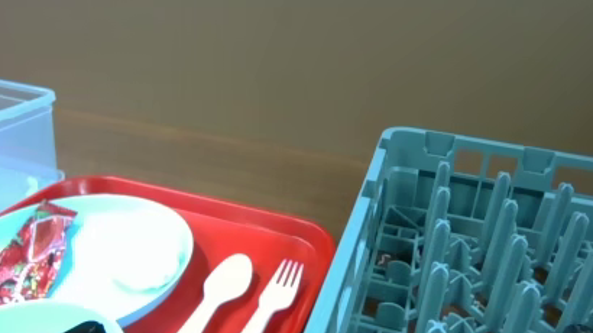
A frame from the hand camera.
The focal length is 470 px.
Operator: Need to know the nearer one: the surface at x=222, y=233 or the surface at x=100, y=42.
Robot: The surface at x=222, y=233.
Operator: How far away from the viewer does the surface at x=31, y=54 sit? Use inches.
Robot: 28.5 inches.
Operator: Tell me which of the surface at x=191, y=238 and the surface at x=470, y=220 is more distant from the lens.
Robot: The surface at x=470, y=220.
Operator: Tell me the distance from the camera to the surface at x=149, y=210. Use inches.
Robot: 17.7 inches.
Operator: So how far away from us is the surface at x=177, y=213 in this picture? Use inches.
Robot: 18.8 inches.
Operator: Estimate the true distance between the surface at x=31, y=54 and the surface at x=149, y=210. Use inches.
Robot: 16.8 inches.
